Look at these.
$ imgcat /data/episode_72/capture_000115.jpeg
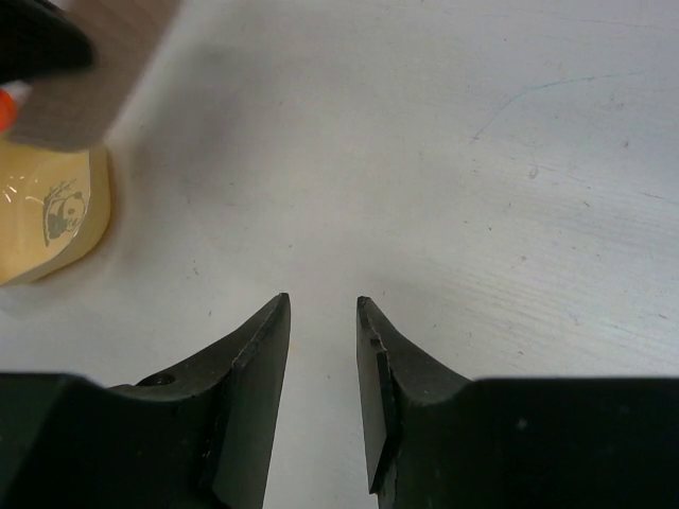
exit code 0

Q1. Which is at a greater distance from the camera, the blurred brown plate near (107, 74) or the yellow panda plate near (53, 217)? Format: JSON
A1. {"value": "yellow panda plate"}

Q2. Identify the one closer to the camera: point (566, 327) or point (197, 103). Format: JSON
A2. {"value": "point (566, 327)"}

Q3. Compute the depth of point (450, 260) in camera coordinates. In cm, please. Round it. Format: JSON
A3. {"value_cm": 23}

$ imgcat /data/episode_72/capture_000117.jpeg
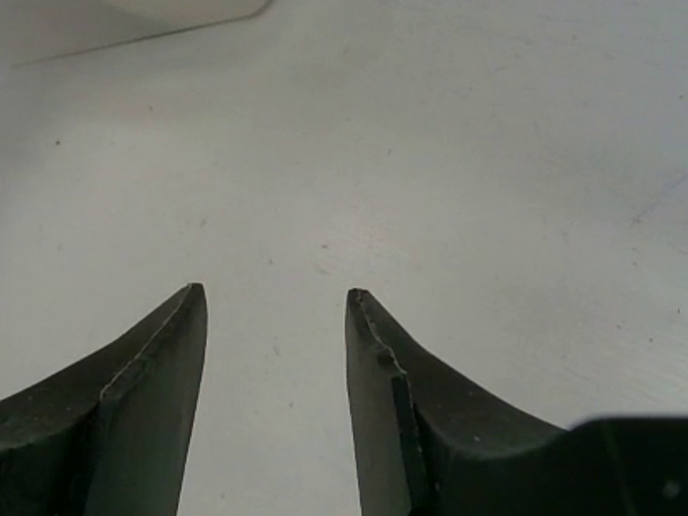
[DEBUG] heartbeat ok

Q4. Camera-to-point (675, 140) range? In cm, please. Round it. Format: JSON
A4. {"value_cm": 32}

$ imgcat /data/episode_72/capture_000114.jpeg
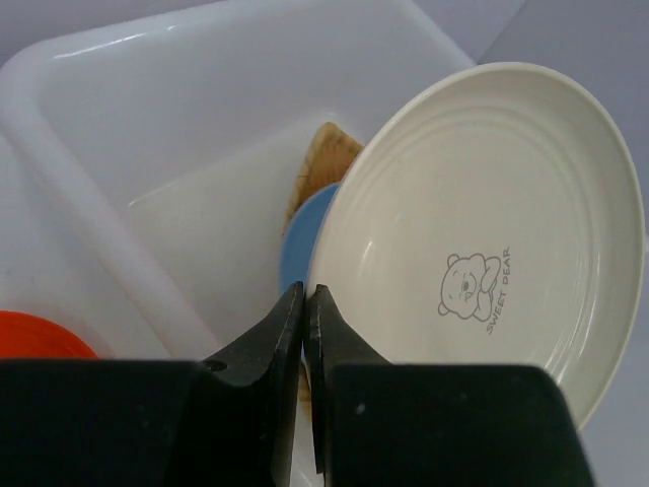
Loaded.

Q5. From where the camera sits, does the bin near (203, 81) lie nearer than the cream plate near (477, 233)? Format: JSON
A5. {"value": false}

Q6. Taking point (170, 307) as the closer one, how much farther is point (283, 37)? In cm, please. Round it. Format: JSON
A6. {"value_cm": 14}

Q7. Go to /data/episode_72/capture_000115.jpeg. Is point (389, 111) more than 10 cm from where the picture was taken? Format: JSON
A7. {"value": true}

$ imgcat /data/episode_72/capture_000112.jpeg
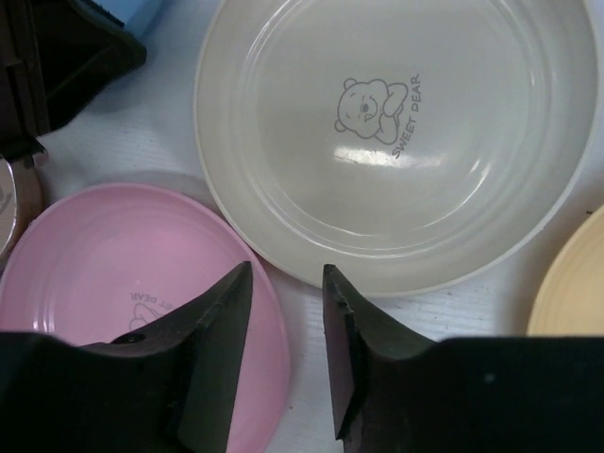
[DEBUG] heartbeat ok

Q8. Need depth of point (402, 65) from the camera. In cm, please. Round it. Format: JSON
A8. {"value_cm": 20}

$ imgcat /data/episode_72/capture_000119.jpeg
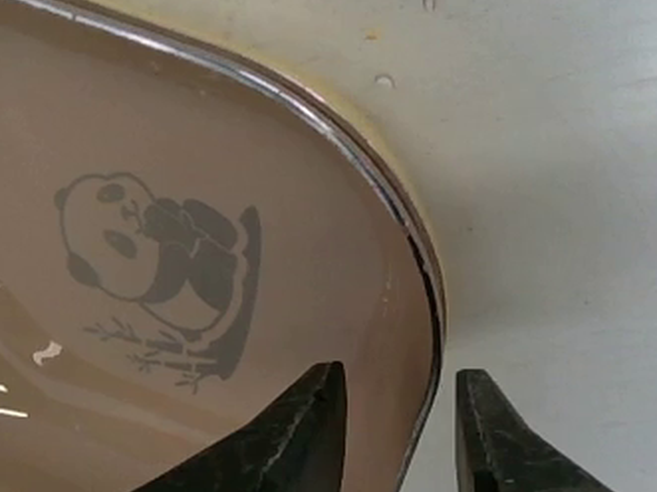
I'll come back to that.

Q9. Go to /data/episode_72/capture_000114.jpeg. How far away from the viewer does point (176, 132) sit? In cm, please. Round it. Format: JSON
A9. {"value_cm": 30}

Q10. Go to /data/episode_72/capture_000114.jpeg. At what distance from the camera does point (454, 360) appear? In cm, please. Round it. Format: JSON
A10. {"value_cm": 18}

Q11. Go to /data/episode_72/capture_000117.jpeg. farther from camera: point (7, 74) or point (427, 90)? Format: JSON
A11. {"value": "point (7, 74)"}

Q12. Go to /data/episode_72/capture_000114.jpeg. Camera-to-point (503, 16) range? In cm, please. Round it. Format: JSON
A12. {"value_cm": 49}

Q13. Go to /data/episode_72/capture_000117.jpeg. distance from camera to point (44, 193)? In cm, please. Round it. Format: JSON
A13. {"value_cm": 54}

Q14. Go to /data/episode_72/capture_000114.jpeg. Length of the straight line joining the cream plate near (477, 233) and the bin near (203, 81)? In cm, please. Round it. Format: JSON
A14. {"value_cm": 22}

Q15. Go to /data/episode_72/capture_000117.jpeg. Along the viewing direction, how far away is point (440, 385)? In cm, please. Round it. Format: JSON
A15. {"value_cm": 9}

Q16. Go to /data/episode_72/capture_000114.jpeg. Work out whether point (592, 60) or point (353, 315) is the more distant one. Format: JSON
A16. {"value": "point (592, 60)"}

